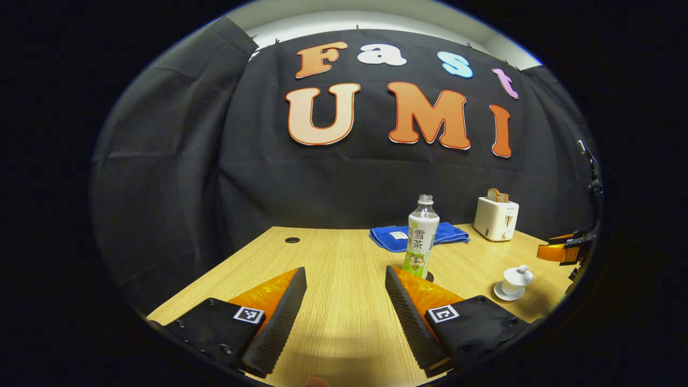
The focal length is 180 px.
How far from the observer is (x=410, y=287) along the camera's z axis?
4.30 inches

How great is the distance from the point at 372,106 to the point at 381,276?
69.1cm

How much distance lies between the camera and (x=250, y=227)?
714 mm

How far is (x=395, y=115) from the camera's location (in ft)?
2.023

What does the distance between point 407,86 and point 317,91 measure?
395mm

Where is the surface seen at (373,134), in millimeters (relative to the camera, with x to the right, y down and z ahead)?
(112, -286, 645)

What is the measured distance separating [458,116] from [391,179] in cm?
47.9

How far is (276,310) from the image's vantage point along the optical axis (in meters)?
0.076

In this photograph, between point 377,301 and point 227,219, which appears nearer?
point 377,301

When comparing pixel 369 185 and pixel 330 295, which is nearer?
pixel 330 295

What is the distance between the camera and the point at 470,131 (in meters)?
0.592

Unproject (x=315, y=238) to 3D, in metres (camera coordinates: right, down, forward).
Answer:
(-0.112, 0.179, 0.625)

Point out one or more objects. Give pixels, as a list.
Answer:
- water bottle (421, 236)

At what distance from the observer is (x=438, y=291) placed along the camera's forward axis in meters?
0.095

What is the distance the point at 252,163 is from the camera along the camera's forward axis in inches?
26.49

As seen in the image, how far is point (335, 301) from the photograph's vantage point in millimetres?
281

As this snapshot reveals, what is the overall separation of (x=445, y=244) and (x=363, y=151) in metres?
0.521

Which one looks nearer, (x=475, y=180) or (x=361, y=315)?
(x=361, y=315)
